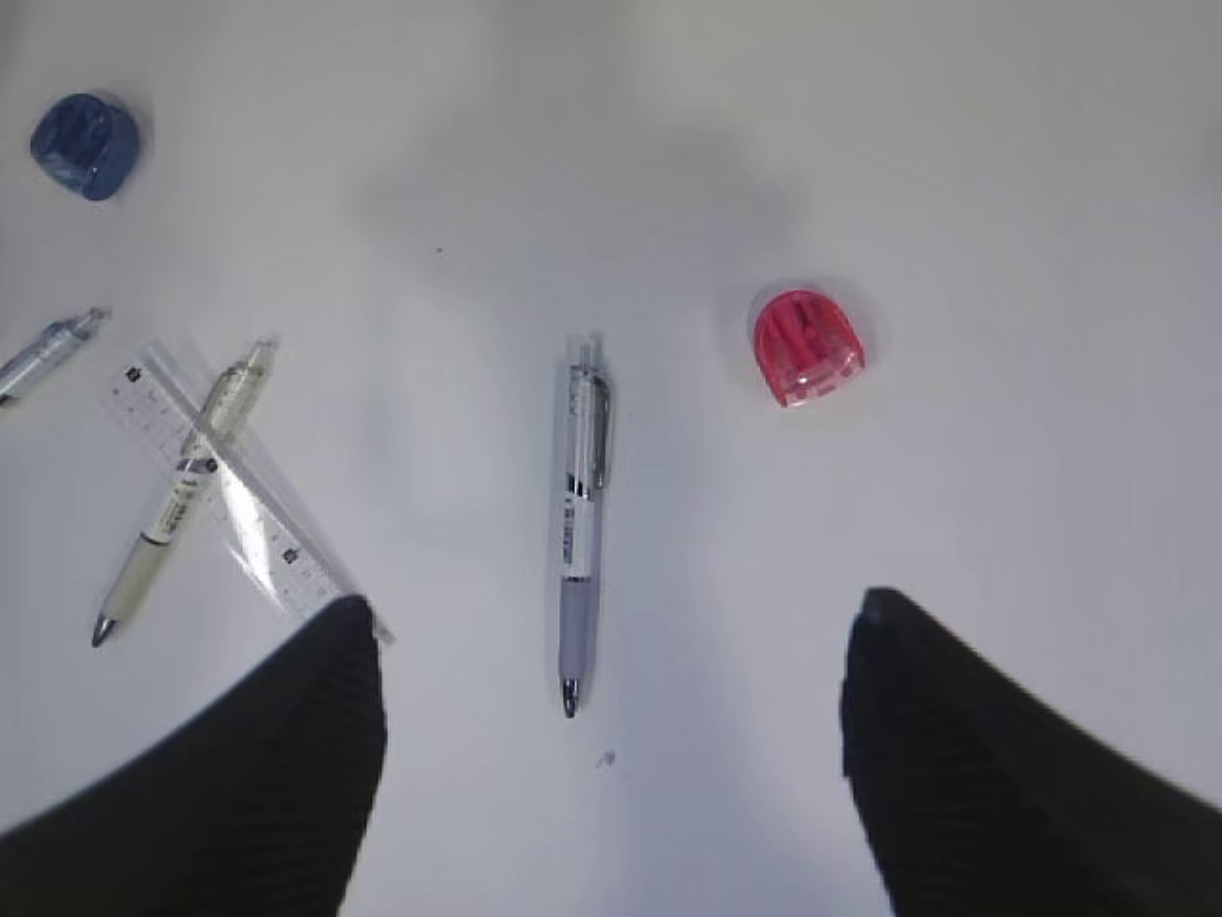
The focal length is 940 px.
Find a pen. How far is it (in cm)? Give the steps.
Location: (587, 386)
Endpoints: (577, 708), (591, 345)
Size in pixels = √((591 - 577)² + (708 - 345)²) = 363 px
True size ≈ 14.5 cm
Distance = focal length × true size / size in pixels = 940 × 14.5 / 363 = 37.5 cm
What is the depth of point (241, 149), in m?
0.404
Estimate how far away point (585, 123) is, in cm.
37.9
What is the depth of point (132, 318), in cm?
41.3
